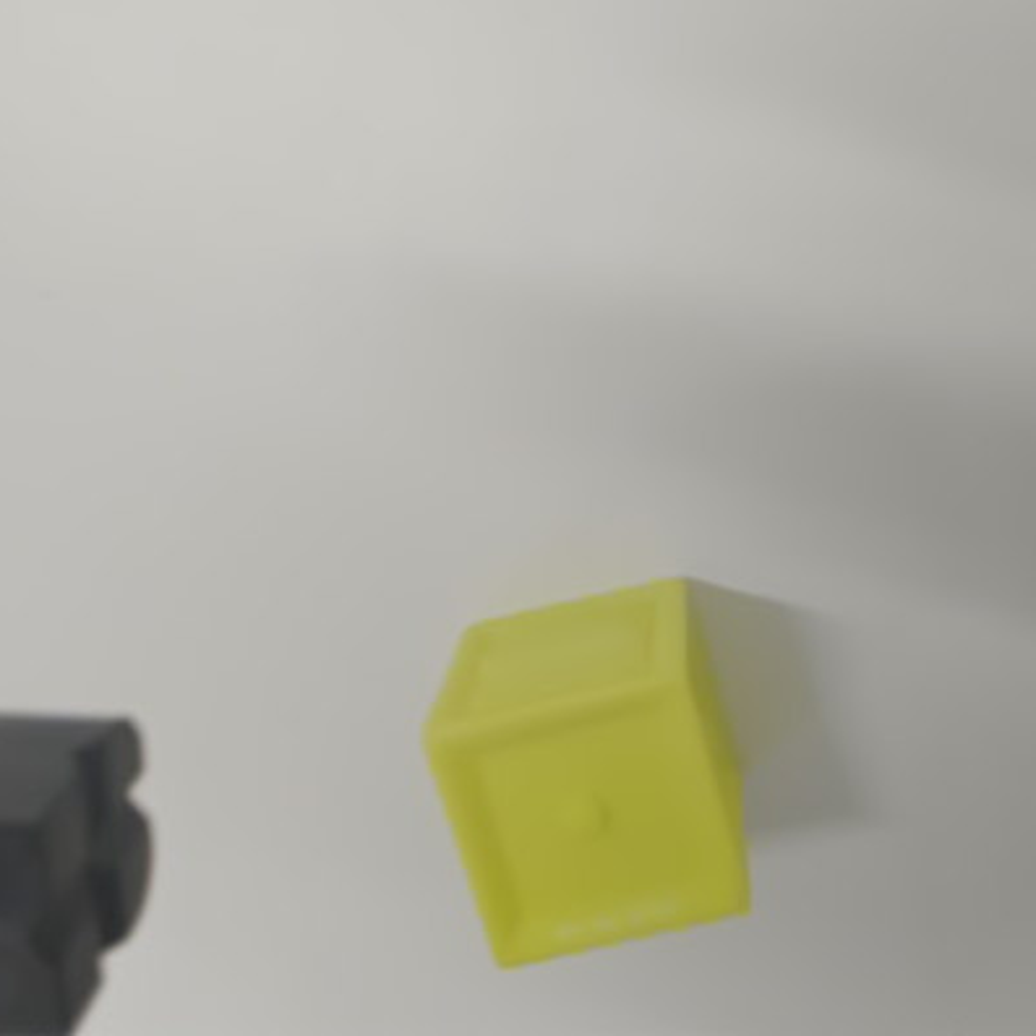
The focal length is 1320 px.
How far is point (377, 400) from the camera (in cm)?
29.8
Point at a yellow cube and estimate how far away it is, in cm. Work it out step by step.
Location: (578, 742)
Opposite edges: (547, 610), (623, 938)
Apparent size = sqrt((623 - 547)^2 + (938 - 610)^2) = 337 px
Real size ≈ 7.1 cm
Depth = focal length * real size / apparent size = 1320 * 7.1 / 337 = 27.8 cm
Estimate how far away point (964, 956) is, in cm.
32.7
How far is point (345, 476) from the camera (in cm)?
30.2
